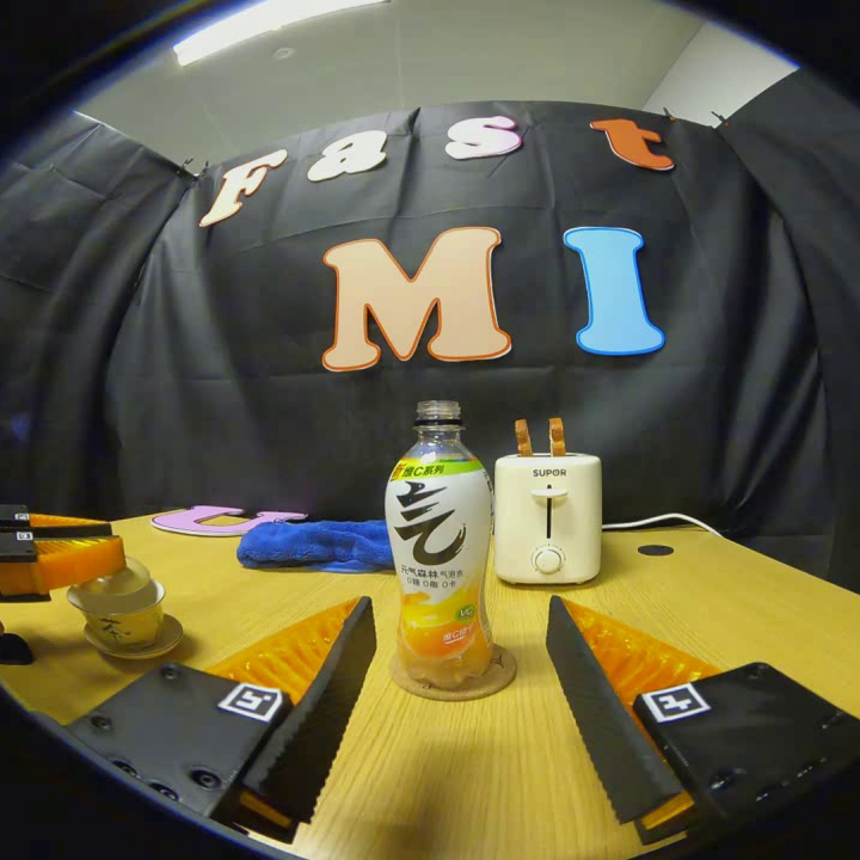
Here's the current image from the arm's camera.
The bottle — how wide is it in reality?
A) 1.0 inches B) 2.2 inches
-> B) 2.2 inches
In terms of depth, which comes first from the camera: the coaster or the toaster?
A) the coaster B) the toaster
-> A) the coaster
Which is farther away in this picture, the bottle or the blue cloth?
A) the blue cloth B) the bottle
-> A) the blue cloth
